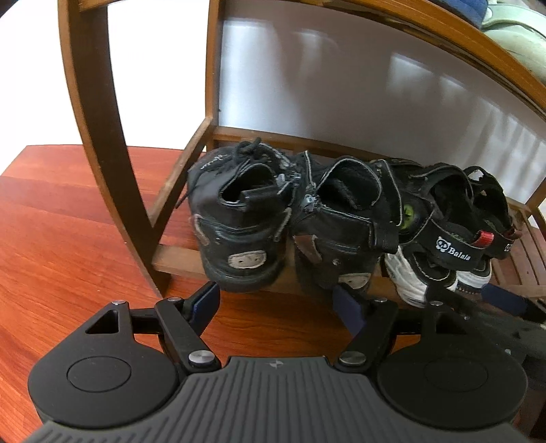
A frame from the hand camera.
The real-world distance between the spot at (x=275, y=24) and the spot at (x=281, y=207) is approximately 23.3 centimetres.
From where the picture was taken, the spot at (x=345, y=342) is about 22.0 centimetres away.
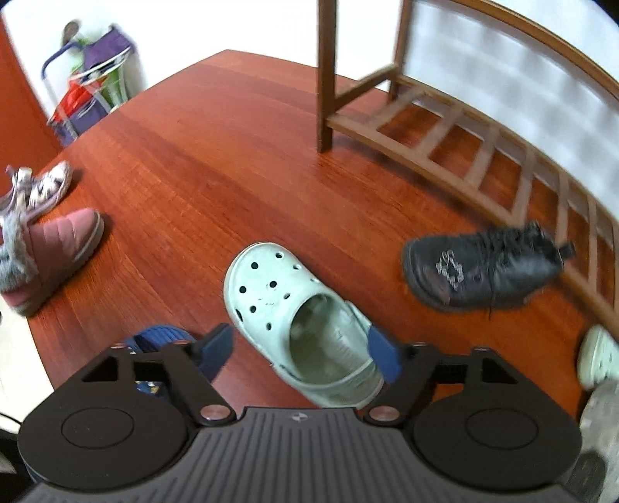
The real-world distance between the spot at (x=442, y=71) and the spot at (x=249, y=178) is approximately 37.6 centimetres.
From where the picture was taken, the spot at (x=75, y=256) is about 27.2 centimetres away.
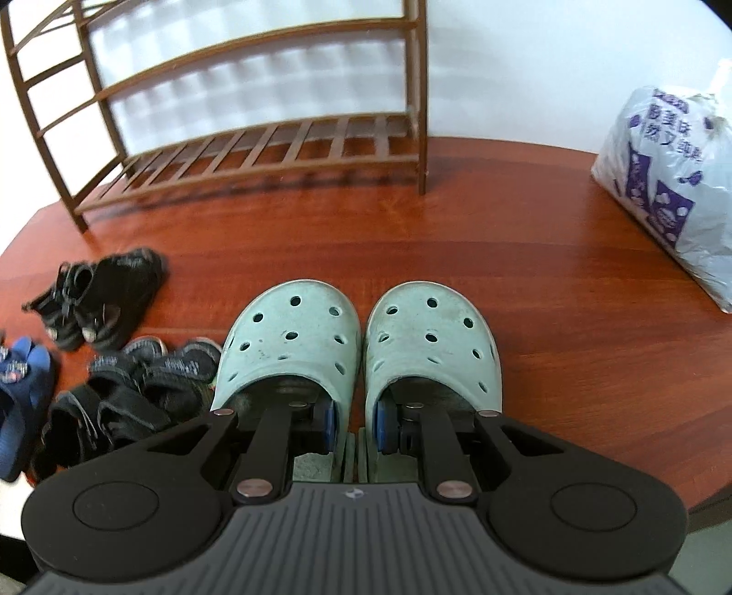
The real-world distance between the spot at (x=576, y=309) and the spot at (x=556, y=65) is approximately 52.0 centimetres.
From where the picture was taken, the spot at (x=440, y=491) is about 5.5 centimetres away.
